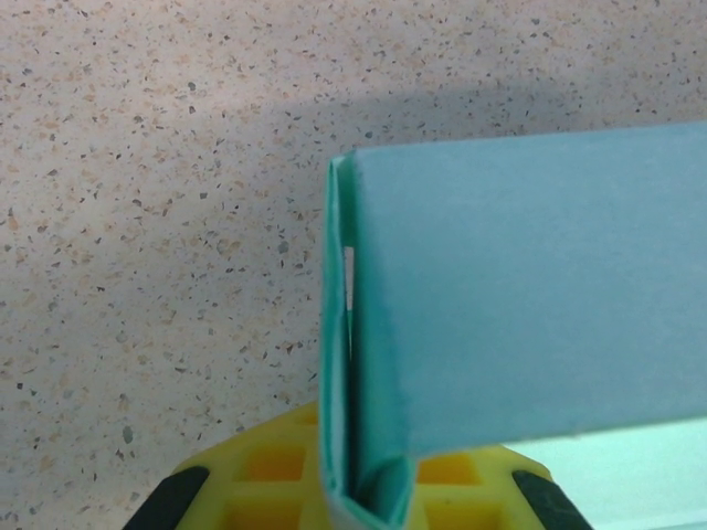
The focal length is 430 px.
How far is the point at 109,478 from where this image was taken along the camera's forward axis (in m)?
0.143

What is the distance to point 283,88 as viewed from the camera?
190mm

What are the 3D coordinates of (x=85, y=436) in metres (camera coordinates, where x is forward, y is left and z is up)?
(0.146, 0.092, -0.059)

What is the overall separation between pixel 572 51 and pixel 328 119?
0.129 metres

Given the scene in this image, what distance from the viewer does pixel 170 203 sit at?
6.73 inches

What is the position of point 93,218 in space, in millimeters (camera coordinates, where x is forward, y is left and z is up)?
(166, 102, 18)

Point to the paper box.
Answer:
(531,286)

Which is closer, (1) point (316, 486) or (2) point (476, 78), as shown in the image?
(1) point (316, 486)

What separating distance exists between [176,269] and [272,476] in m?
0.111

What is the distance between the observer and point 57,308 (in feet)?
0.512

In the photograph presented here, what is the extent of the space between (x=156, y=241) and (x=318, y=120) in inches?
3.31

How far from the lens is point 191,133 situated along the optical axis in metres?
0.180

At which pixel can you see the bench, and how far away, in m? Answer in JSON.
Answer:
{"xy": [145, 220], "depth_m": 0.168}

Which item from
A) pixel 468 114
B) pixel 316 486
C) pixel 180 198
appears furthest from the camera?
pixel 468 114

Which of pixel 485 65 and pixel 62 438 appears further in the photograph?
pixel 485 65

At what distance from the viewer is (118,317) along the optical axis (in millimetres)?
157

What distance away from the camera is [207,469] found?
6.3 cm

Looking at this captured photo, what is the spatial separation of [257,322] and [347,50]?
0.131 metres

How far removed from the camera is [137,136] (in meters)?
0.177
